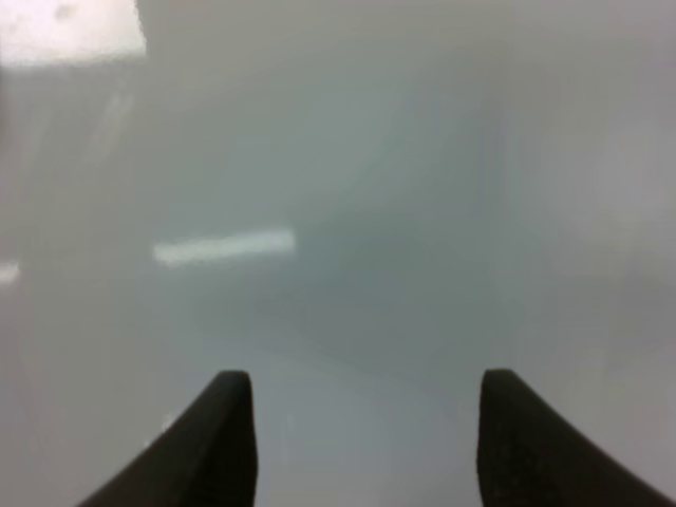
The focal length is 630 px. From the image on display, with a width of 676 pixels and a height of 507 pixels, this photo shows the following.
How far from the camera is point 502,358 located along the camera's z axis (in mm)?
888

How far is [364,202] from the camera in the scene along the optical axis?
2.781 ft

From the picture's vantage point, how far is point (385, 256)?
859 millimetres

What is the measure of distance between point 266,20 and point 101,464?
632 mm

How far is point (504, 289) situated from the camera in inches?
34.41

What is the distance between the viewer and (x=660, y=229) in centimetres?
87.3

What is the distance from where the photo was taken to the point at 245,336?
34.04 inches

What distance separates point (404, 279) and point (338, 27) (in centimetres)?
33.8

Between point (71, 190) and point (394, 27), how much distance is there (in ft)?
1.53

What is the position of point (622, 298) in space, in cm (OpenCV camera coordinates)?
(39.5, 5.6, 88.4)

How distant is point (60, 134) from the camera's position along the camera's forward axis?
0.82 metres

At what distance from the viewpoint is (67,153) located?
0.82m

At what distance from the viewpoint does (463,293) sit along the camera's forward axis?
2.859 ft

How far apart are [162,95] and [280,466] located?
52.4cm

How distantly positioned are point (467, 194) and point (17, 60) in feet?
1.97

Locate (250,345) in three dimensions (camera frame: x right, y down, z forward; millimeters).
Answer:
(-116, 120, 867)

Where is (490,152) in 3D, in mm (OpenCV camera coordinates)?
(205, -139, 847)

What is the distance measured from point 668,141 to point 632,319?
24.5 cm
